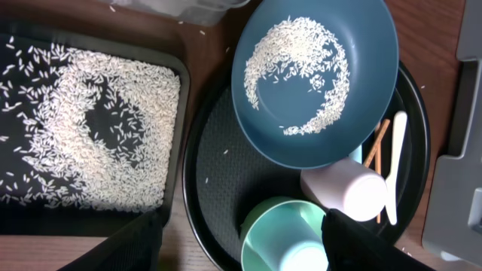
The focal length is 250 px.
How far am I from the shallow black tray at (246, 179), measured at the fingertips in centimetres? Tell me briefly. From the end effector fingertips to the shallow black tray at (246, 179) it is 21.1 centimeters.
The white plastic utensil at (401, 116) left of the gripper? no
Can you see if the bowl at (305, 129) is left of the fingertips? no
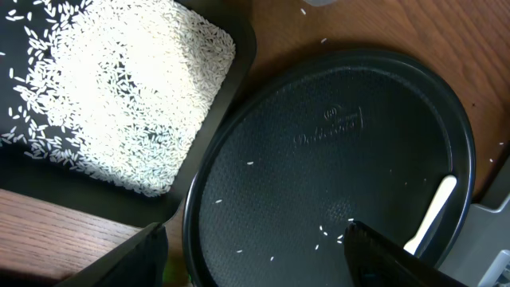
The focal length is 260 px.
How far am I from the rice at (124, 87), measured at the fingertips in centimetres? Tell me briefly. From the end effector fingertips to the rice at (124, 87) it is 17.8 centimeters.
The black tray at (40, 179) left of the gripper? yes
